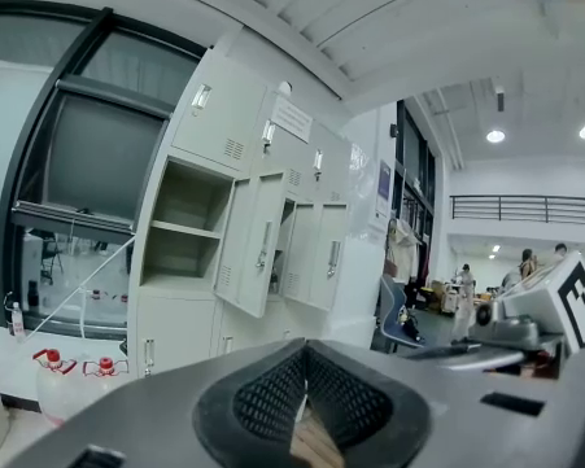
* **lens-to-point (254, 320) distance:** 2.5 ft.
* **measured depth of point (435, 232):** 15.9 ft.
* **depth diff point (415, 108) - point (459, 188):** -4.2 ft.
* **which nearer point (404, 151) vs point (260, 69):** Point (260, 69).
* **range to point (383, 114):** 7.9 ft.
